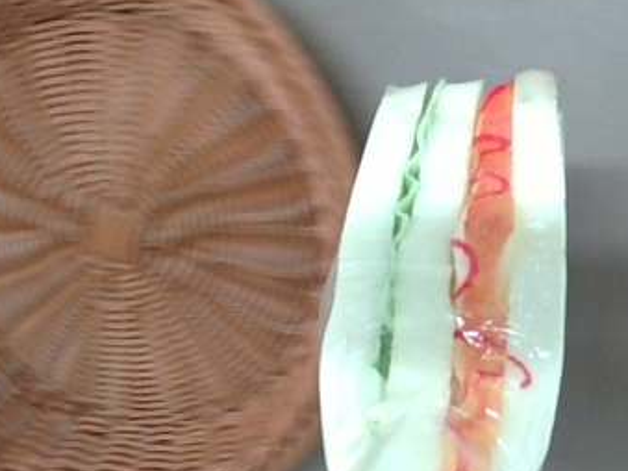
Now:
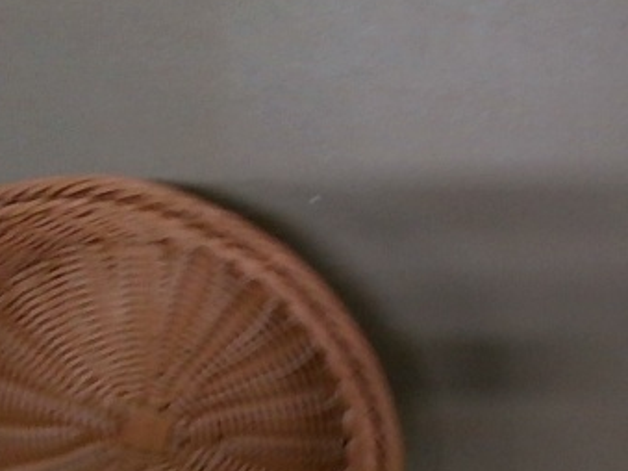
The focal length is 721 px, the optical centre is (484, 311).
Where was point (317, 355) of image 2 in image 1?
[294, 147]
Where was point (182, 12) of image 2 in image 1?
out of view
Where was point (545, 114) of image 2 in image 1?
out of view
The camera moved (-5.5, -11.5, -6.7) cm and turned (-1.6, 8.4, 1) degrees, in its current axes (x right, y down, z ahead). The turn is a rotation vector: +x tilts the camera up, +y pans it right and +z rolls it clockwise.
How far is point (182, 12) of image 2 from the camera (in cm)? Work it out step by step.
Match in image 1: out of view, so can't triangulate
Depth by eye ≈ 36.5 cm
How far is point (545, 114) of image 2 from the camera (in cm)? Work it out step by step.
Match in image 1: out of view, so can't triangulate
Depth by eye ≈ 37.9 cm
